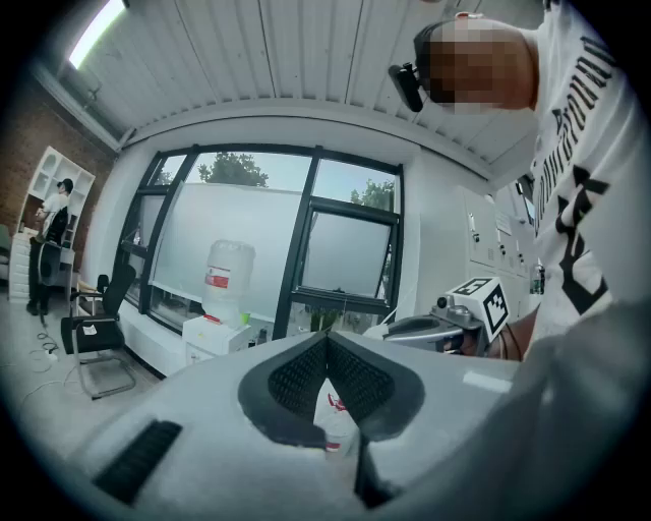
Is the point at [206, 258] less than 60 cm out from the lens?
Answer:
No.
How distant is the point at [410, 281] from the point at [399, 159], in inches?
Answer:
They're about 52 in apart.
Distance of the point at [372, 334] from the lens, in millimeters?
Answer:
183 mm, roughly.
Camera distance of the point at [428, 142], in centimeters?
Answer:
Somewhere near 118 cm.
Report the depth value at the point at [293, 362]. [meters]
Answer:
The point at [293, 362] sits about 0.07 m away.
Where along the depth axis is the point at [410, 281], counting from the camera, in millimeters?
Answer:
1058 mm or so.
